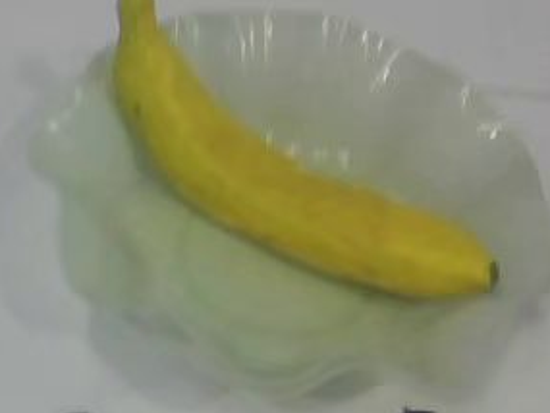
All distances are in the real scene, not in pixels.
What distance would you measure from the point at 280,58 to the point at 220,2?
108 millimetres

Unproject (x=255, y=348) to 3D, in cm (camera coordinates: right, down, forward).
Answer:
(-0.8, 6.0, 40.0)

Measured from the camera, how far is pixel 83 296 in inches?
15.77

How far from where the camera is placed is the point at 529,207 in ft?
1.369

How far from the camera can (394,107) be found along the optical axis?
0.469m

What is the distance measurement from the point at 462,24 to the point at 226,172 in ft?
0.779

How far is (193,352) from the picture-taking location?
39.5cm

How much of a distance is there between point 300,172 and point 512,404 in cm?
13.6

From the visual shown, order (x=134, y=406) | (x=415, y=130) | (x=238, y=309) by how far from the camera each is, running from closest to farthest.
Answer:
(x=134, y=406), (x=238, y=309), (x=415, y=130)

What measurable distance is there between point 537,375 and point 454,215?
7.9cm

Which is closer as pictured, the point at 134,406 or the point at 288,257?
the point at 134,406

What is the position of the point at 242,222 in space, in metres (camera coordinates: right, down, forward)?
(-0.015, 0.007, 0.428)

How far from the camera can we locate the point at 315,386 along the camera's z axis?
1.280 feet

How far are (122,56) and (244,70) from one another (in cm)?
7.4

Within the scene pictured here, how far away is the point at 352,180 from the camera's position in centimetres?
47.1

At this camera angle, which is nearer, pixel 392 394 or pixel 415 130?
pixel 392 394

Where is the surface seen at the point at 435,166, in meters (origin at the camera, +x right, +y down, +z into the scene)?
(0.076, -0.019, 0.455)

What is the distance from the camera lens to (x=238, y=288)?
1.382 ft

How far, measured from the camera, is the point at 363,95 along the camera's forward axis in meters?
0.475

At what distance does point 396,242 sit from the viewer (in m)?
0.405

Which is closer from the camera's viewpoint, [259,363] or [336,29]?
[259,363]

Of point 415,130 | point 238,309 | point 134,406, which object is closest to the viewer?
point 134,406

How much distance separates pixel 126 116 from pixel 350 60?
0.392ft
